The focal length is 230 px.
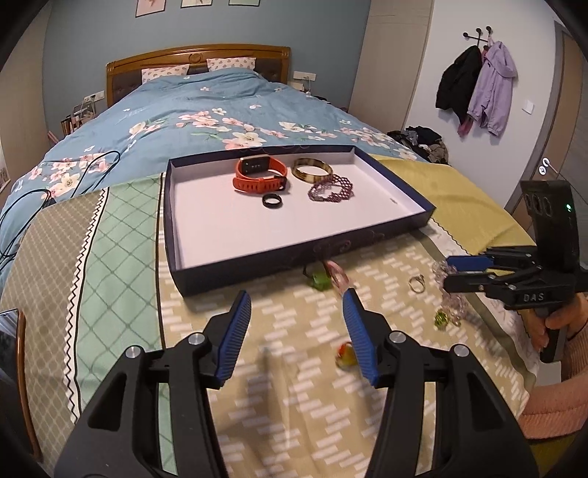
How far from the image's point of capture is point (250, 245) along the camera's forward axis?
204 millimetres

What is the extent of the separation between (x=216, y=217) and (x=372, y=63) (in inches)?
104.33

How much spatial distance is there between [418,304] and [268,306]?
0.135 meters

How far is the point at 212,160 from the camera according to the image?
0.905 feet

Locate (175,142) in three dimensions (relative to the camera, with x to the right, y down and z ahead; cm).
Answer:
(-29.8, -23.3, 46.3)

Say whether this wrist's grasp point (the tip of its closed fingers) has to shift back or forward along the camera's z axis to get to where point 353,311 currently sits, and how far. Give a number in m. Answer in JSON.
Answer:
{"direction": "back", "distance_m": 0.030}

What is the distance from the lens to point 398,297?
18.4 cm

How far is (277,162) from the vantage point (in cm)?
29.4

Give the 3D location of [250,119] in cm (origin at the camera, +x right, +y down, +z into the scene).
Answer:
(-18.4, -46.3, 79.6)

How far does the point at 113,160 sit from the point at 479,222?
0.933 metres

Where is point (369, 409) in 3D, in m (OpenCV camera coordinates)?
(0.048, 0.113, 0.111)

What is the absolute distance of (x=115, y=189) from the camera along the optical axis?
0.760ft

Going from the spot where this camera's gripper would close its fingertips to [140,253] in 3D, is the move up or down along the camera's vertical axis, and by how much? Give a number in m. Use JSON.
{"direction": "up", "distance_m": 0.020}

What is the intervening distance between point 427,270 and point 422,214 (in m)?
0.070

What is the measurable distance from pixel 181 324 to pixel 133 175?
15.30 inches

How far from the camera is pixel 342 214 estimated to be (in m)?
0.259

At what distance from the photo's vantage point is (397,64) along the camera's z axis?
1.562 m

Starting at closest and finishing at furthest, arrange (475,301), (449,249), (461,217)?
(475,301) < (449,249) < (461,217)

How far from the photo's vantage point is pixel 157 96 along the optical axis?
108.2cm

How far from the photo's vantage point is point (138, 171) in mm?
373

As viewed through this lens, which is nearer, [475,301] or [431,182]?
[475,301]

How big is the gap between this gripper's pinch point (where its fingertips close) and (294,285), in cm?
5.1

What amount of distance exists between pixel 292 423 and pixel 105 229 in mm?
255

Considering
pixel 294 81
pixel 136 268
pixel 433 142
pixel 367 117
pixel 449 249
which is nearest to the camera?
pixel 136 268

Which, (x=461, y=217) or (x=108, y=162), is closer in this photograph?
(x=461, y=217)

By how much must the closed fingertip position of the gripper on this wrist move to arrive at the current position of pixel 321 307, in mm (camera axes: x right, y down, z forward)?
(19, 20, 38)
